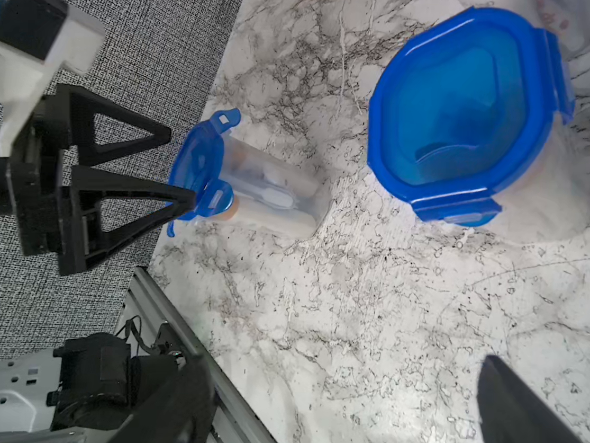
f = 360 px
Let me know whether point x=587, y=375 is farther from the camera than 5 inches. yes
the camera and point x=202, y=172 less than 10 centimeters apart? no
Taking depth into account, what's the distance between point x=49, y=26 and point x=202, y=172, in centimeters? 13.2
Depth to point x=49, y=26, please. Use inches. 8.2
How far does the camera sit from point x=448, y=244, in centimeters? 28.1
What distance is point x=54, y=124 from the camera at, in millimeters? 269
